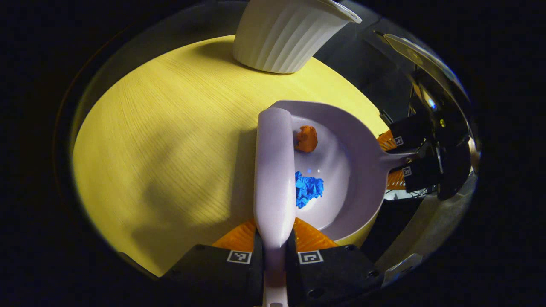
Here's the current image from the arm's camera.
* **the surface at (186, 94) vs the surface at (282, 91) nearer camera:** the surface at (186, 94)
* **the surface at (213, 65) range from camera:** 19.5 cm
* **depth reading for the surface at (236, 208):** 14.3 cm
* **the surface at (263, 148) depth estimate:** 12.7 cm
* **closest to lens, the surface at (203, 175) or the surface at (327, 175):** the surface at (203, 175)
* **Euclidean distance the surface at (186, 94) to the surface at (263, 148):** 16.5 cm
